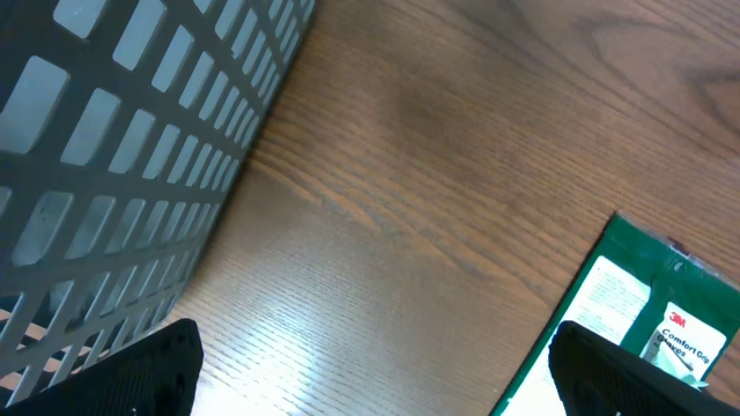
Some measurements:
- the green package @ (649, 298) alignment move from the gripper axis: right by 240 mm; down by 140 mm
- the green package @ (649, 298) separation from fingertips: 334 mm
